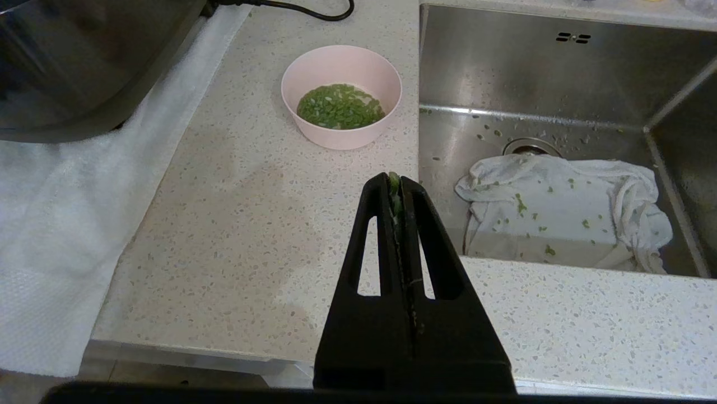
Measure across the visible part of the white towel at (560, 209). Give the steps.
Physical size ≈ 30.0 cm
Edge pixels: (470, 202), (668, 219)
Size in pixels = √((668 − 470)² + (219 − 202)²) = 199 px
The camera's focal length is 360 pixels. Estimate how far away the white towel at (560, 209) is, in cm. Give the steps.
Depth = focal length × physical size / size in pixels = 360 × 30.0 / 199 = 54.3 cm
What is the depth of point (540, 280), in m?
0.293
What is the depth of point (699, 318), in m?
0.279
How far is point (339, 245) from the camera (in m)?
0.312
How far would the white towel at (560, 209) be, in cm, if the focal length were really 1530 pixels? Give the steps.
Depth = focal length × physical size / size in pixels = 1530 × 30.0 / 199 = 230.7 cm
